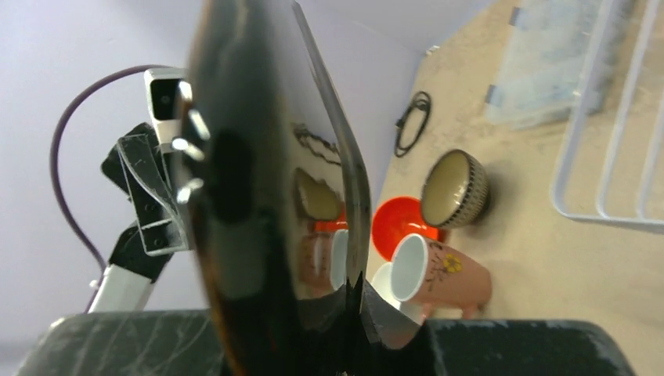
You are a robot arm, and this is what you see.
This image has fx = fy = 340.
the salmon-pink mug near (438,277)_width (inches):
2.7
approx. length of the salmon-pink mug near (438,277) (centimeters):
12.0
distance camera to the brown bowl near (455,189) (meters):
0.439
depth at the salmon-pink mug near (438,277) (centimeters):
36.7
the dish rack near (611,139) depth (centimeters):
32.0
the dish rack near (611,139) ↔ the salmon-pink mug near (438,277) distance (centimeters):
21.4
